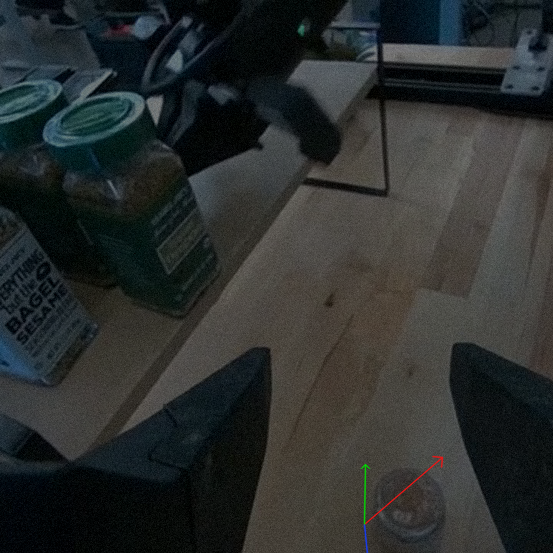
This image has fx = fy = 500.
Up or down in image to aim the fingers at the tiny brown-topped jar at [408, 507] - Down.
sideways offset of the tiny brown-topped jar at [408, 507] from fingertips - 1.7 inches right.
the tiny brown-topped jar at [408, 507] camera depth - 10.6 inches.
